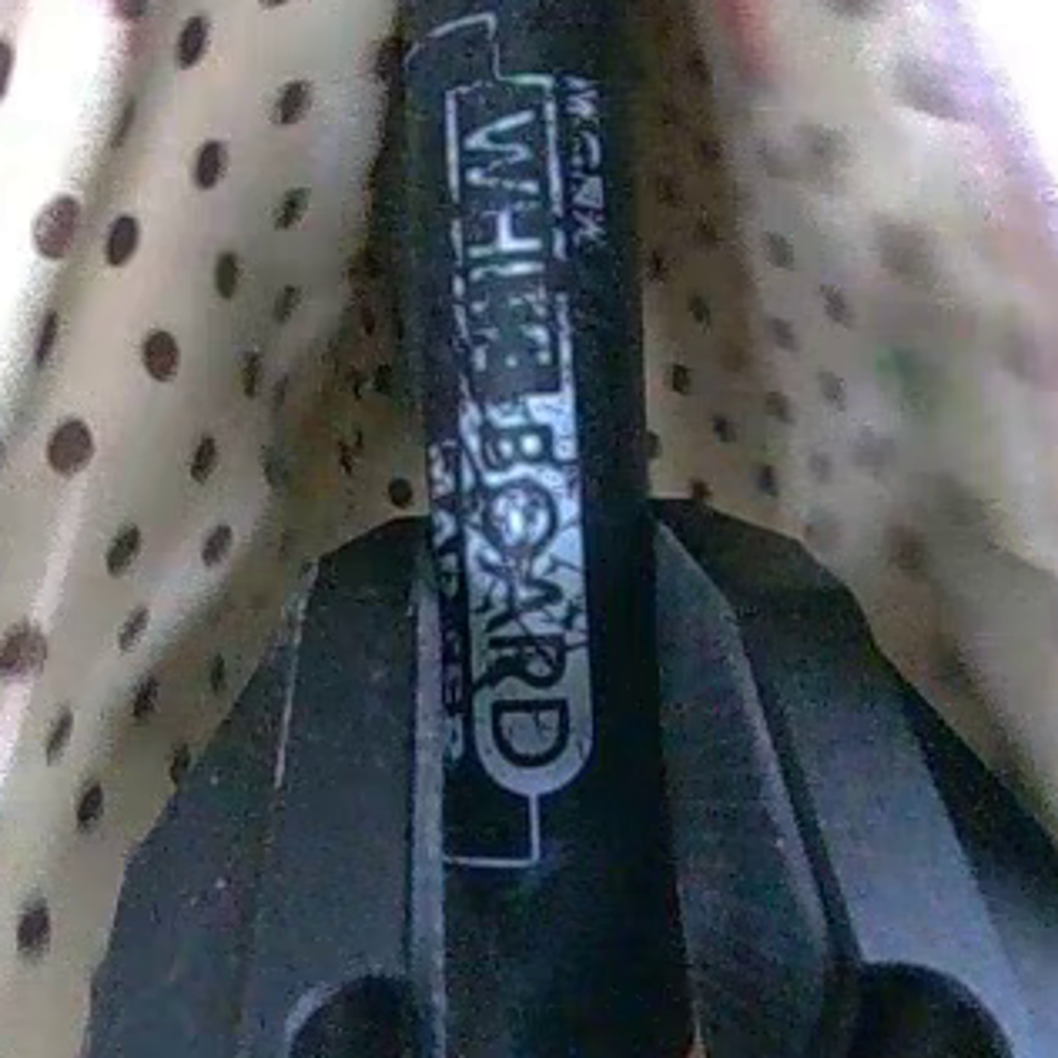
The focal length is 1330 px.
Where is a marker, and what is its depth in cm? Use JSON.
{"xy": [513, 413], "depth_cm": 9.0}
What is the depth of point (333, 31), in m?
0.102
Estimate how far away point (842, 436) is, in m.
0.104
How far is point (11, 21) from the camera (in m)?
0.074
